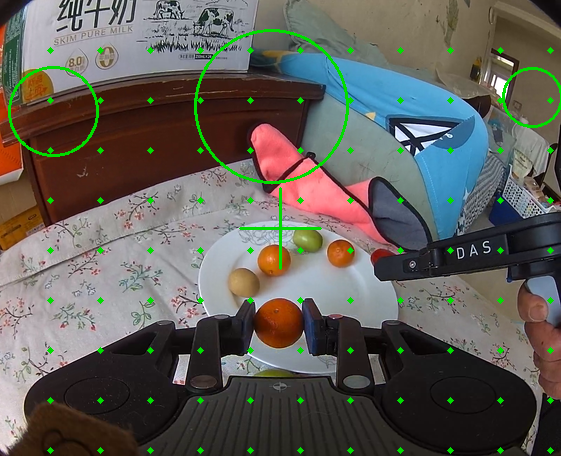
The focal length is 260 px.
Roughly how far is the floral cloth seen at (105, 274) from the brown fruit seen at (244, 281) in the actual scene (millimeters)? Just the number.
155
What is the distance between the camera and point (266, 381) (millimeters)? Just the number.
61
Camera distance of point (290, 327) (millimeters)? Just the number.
128
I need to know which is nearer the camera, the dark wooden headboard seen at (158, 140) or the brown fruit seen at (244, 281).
brown fruit
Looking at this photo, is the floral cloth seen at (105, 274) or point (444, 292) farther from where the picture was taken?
point (444, 292)
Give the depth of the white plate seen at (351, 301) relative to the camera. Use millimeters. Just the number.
260
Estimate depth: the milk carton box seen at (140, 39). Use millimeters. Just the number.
222
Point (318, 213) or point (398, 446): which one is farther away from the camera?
point (318, 213)
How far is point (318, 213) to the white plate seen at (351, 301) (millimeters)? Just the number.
181
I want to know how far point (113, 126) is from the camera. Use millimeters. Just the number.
238
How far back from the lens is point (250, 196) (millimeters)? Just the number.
392
